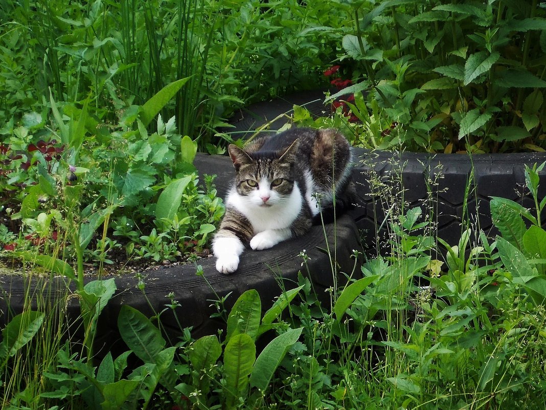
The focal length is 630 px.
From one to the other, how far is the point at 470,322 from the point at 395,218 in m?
0.48

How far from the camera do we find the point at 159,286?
7.36ft

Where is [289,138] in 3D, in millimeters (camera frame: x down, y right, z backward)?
(-352, 88, -3362)

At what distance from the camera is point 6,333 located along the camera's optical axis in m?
2.03

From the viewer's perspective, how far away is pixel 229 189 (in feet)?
10.4

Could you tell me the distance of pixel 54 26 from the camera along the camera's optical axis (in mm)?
3937

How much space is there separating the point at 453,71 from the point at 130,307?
188 cm

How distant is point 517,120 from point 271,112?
1622 mm

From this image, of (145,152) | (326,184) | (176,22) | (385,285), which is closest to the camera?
(385,285)

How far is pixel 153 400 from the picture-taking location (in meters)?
2.21

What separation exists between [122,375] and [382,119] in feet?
6.84

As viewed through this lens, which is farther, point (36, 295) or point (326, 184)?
point (326, 184)

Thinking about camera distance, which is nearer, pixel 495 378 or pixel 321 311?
pixel 495 378

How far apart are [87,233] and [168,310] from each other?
43 centimetres

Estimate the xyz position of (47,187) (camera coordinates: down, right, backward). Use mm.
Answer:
(-63, -813, -2306)

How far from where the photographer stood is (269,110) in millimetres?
4259

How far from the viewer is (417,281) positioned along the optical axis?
309cm

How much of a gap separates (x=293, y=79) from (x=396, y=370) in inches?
115

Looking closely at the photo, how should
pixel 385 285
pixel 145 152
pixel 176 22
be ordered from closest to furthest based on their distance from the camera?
pixel 385 285, pixel 145 152, pixel 176 22

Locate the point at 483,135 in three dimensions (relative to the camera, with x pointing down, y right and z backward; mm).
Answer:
(-357, 1081, -3245)

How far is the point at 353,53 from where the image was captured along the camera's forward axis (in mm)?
3242

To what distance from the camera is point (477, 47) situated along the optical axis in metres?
3.12

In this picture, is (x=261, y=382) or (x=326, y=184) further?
(x=326, y=184)
